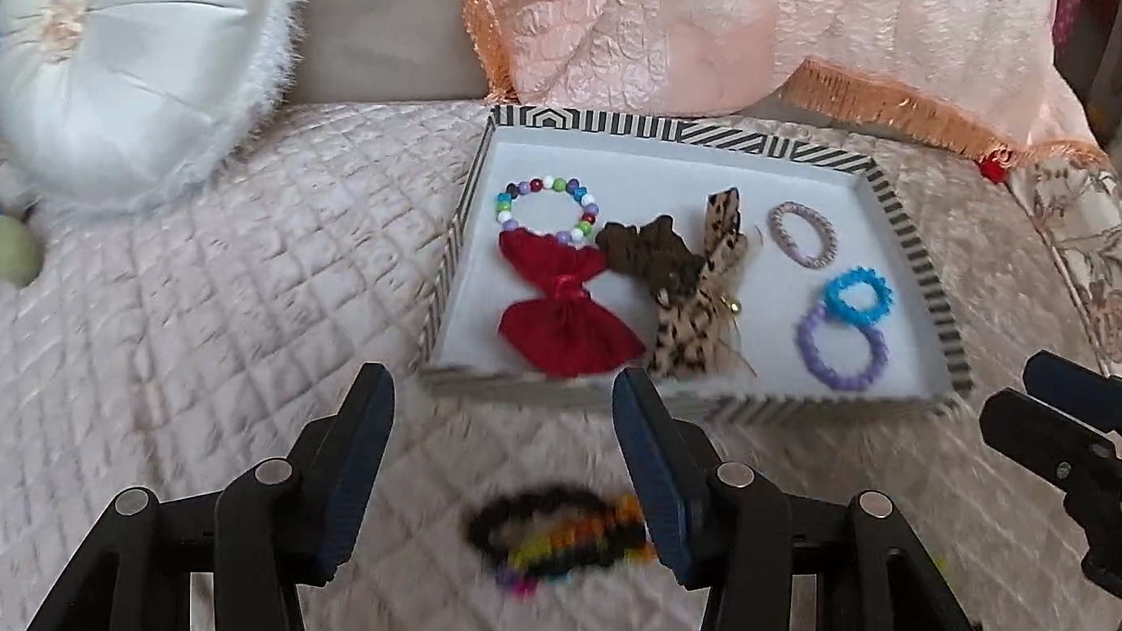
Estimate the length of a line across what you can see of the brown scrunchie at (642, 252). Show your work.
Real span ~ 6.6 cm
Opposite edges: (608, 222), (698, 281)
Span in pixels = sqrt((698 - 608)**2 + (281 - 222)**2) = 108 px
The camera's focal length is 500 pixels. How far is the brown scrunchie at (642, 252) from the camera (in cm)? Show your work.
Depth = focal length * real span / span in pixels = 500 * 6.6 / 108 = 30.6 cm
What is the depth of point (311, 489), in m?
0.073
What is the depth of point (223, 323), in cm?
29.2
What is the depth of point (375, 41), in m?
0.464
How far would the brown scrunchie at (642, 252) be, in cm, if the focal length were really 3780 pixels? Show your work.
Depth = focal length * real span / span in pixels = 3780 * 6.6 / 108 = 231.0 cm
